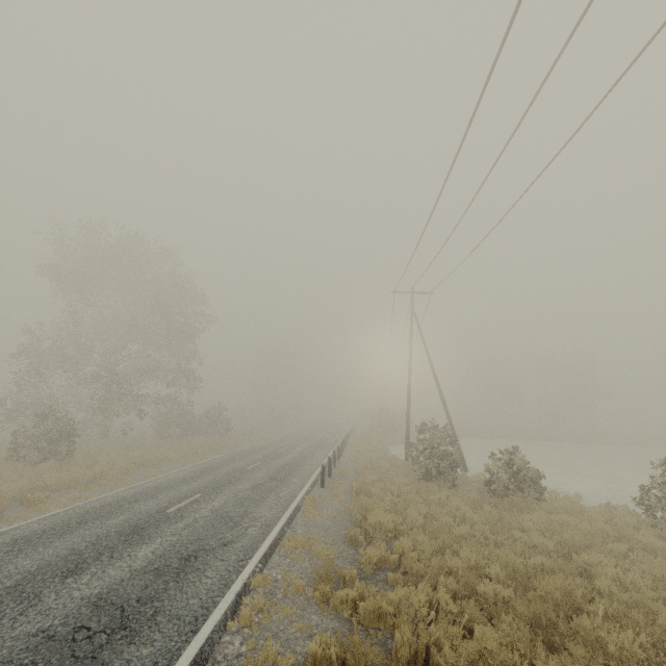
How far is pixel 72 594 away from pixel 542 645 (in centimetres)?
799

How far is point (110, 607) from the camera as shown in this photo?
18.6ft

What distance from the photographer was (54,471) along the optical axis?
15.8m

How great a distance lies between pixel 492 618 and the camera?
6379 mm

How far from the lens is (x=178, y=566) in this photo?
7.15m

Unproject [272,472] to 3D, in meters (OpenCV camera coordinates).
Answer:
(-3.10, 7.14, 16.98)

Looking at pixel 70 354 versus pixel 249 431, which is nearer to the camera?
pixel 70 354

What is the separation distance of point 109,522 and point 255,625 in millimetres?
6310

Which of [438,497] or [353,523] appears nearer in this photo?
[353,523]

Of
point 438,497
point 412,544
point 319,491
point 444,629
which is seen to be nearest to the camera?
point 444,629

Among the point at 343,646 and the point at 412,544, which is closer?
the point at 343,646

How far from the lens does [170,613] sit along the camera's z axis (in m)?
5.61

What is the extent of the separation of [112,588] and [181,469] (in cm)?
1235

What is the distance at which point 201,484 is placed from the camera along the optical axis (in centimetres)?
1416

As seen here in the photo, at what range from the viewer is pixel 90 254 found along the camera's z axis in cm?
2591

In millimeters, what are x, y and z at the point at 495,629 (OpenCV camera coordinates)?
(2785, 5063, 5695)

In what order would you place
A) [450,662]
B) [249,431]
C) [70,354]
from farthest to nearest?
[249,431]
[70,354]
[450,662]

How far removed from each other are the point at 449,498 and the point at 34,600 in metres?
12.5

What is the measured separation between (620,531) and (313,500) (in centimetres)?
989

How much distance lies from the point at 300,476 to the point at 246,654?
471 inches

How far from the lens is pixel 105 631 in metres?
5.09
